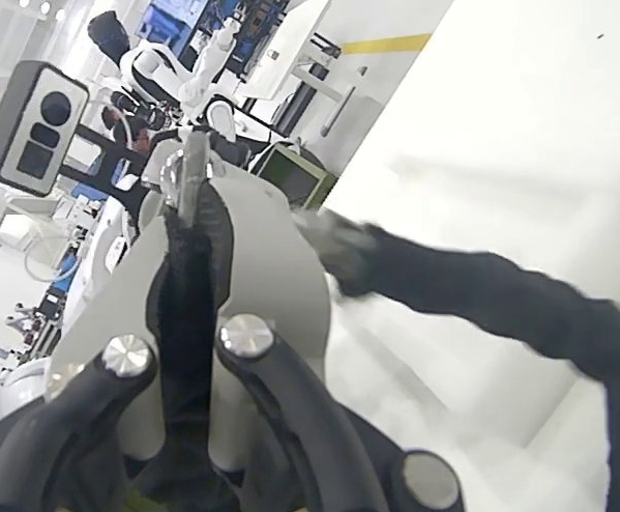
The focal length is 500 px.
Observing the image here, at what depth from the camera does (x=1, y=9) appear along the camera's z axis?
5.015 meters

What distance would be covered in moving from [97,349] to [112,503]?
0.026m

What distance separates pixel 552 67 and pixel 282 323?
0.422m

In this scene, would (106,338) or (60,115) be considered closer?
(106,338)

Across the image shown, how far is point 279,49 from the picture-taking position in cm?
258.0

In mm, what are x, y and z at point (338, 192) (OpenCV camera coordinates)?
(37, -80, 640)

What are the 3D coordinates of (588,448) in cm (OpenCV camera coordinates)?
(13.5, 9.4, 28.0)

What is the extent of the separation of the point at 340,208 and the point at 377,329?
10.24 inches

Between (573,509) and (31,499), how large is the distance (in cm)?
28.0

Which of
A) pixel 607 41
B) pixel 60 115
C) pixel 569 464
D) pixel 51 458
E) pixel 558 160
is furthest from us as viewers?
pixel 607 41

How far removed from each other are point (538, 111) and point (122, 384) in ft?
1.397

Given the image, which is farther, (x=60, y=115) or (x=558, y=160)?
(x=558, y=160)

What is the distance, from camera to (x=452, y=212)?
43.6 cm

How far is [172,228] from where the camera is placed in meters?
0.114

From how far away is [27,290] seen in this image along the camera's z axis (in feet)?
16.918

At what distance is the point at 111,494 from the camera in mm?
77

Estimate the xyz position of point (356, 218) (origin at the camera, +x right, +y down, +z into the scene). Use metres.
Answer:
(0.051, -0.042, 0.569)

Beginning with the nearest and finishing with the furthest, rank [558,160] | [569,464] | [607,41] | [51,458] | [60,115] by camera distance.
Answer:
[51,458] → [60,115] → [569,464] → [558,160] → [607,41]

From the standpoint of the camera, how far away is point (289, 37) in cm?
251.7

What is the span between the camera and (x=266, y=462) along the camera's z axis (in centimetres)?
8.2

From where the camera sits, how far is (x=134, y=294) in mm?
98
